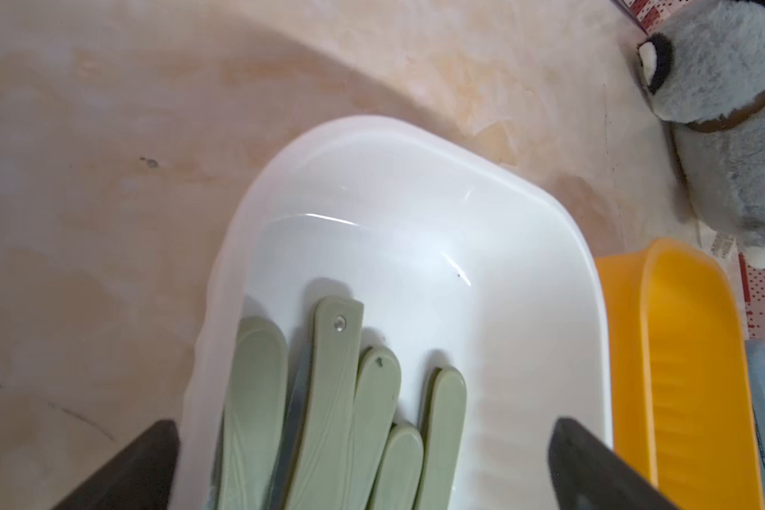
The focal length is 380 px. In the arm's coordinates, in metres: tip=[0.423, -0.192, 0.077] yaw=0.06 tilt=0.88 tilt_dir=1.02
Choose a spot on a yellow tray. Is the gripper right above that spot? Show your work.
Yellow tray: at (682, 400)
Spot straight below the gripper: (280, 402)
Error right in the picture ≈ 0.334 m
Error up in the picture ≈ -0.036 m
Picture right, in the arm's axes = (cos(yaw), sin(yaw)) = (cos(0.06), sin(0.06)) = (0.998, 0.060)
Picture up, in the arm's axes = (-sin(yaw), cos(yaw)) = (-0.060, 0.998)
Move = error right * picture right + error up * picture up = 0.334 * (0.998, 0.060) + (-0.036) * (-0.060, 0.998) = (0.335, -0.016) m
New position = tip + move = (0.423, -0.192) + (0.335, -0.016) = (0.758, -0.208) m
Distance to move = sqrt(0.335^2 + (-0.016)^2) = 0.335 m
Lined up (within 0.02 m)? 0.335 >= 0.02, so no
